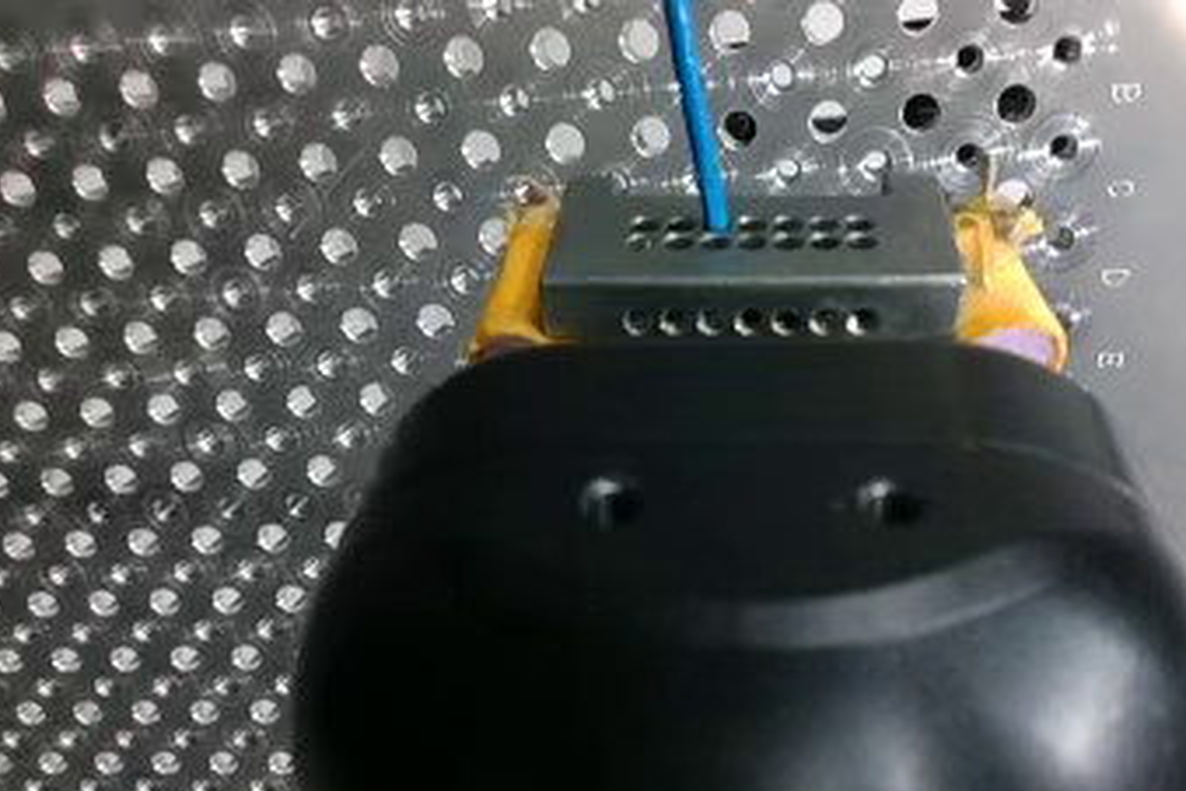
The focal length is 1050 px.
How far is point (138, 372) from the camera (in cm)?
28.0
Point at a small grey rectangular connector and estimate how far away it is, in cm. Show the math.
Pixel: (834, 267)
Edge pixels: (551, 257), (960, 257)
Apparent span = 960 − 551 = 409 px
Real span ≈ 4.7 cm
Depth = focal length × real span ÷ apparent span = 1050 × 4.7 ÷ 409 = 12.1 cm
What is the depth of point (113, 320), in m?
0.28
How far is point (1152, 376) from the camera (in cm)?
25.1
